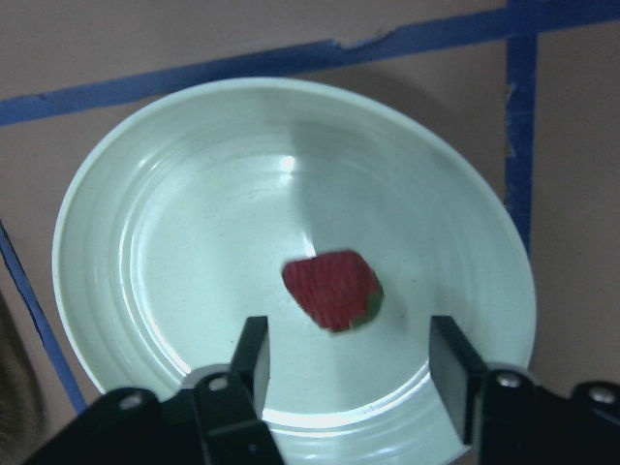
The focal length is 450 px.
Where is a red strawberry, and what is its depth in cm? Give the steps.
Location: (334, 286)
Edge pixels: (298, 304), (372, 271)
Span in the image = sqrt((372 - 298)^2 + (304 - 271)^2) = 81 px
Physical span ≈ 3.3 cm
Depth = focal length * physical span / span in the image = 450 * 3.3 / 81 = 18.3 cm
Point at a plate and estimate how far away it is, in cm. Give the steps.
Location: (235, 178)
Edge pixels: (72, 181), (528, 358)
Span in the image = sqrt((528 - 72)^2 + (358 - 181)^2) = 489 px
Physical span ≈ 18.6 cm
Depth = focal length * physical span / span in the image = 450 * 18.6 / 489 = 17.1 cm
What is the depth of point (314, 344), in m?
0.212
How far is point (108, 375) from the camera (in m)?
0.218
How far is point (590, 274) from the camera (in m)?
0.186
